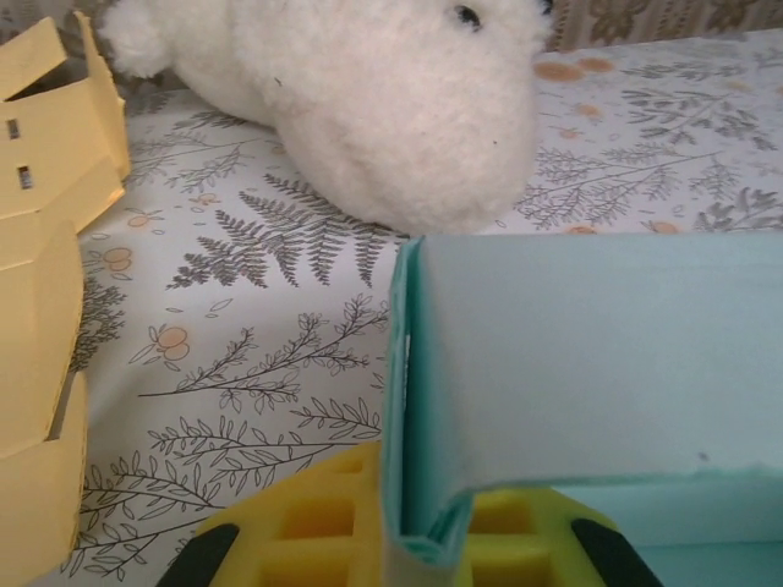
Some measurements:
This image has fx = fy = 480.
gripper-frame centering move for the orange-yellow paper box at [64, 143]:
left by 18.0 cm, up by 3.4 cm
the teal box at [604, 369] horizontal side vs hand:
right
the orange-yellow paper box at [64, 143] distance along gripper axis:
19.3 cm
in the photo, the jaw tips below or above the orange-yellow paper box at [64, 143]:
below
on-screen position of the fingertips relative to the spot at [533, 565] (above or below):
above
